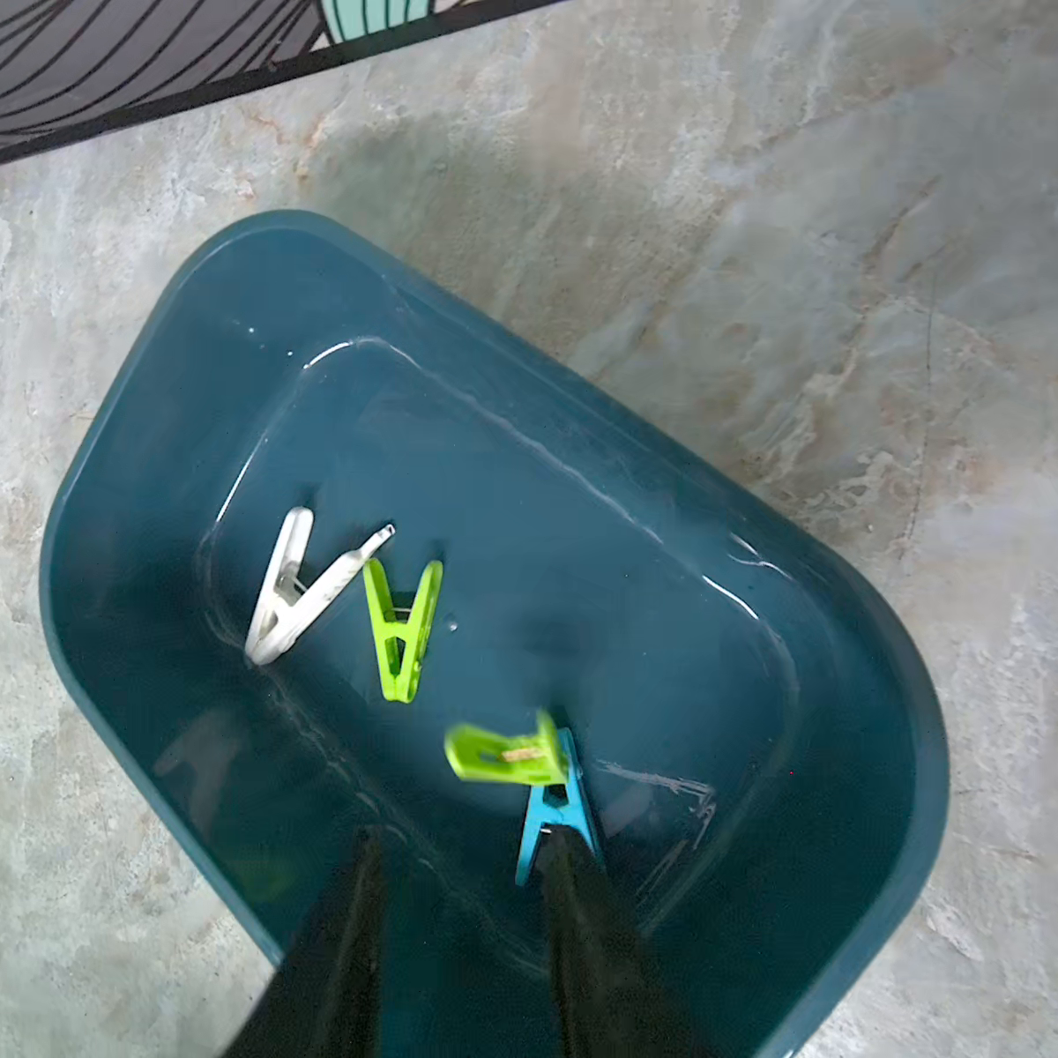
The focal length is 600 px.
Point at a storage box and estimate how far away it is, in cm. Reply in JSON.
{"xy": [158, 413], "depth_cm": 22.5}
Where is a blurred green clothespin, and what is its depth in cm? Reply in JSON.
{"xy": [497, 756], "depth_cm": 20.1}
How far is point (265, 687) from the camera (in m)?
0.24
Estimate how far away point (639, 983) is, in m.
0.06
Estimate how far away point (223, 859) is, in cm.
17.7
